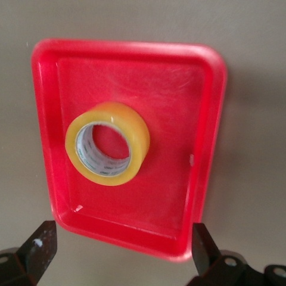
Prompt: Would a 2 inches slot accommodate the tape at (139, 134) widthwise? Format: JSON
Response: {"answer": false}

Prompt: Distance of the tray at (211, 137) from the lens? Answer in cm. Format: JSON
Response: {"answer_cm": 29.4}

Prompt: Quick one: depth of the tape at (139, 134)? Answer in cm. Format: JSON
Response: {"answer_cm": 31.8}

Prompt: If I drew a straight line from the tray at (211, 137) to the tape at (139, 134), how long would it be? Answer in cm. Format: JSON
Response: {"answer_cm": 9.5}

